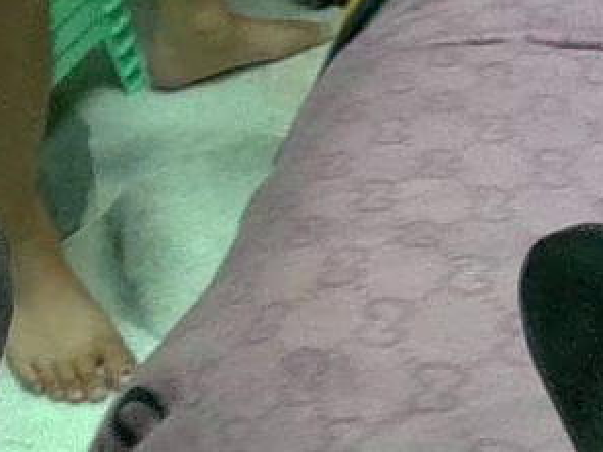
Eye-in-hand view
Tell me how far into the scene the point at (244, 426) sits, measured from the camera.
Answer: Roughly 7.6 in.
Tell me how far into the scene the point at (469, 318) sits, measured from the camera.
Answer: Roughly 7.7 in.
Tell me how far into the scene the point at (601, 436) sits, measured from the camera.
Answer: Roughly 3.5 in.
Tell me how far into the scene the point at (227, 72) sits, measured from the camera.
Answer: Roughly 40.5 in.
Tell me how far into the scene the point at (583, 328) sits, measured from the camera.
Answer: Roughly 3.7 in.
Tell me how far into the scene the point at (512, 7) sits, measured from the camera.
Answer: Roughly 12.6 in.
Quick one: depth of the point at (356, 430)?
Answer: Roughly 7.1 in.
